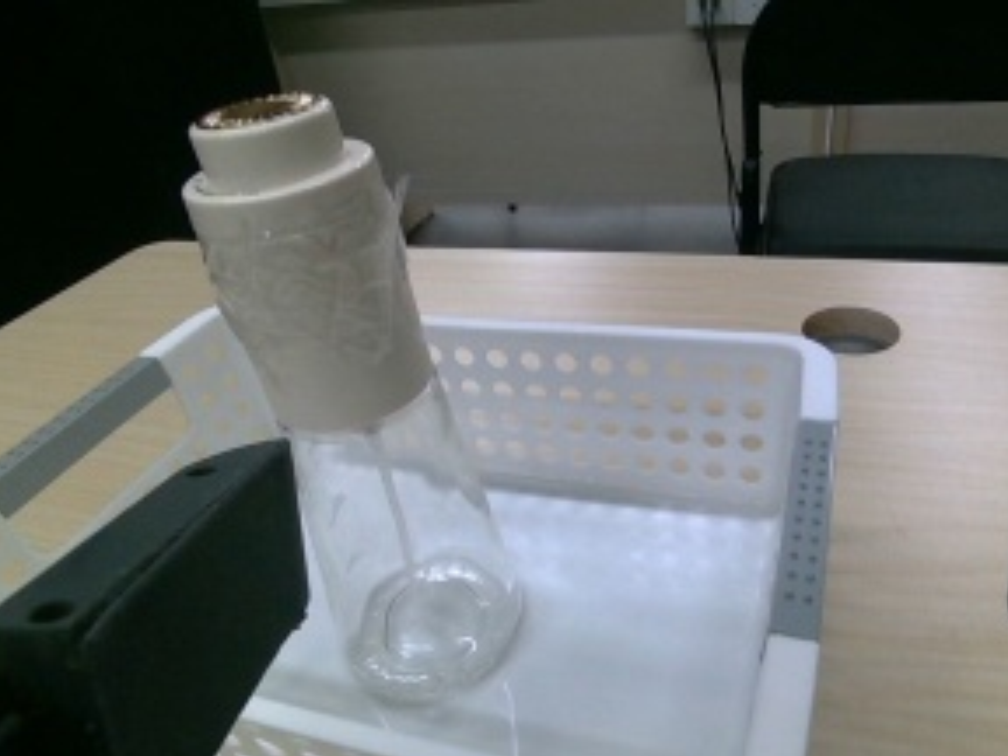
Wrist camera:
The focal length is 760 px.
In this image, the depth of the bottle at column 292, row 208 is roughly 16cm.
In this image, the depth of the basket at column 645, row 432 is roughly 30cm.
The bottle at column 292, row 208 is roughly 4cm across.
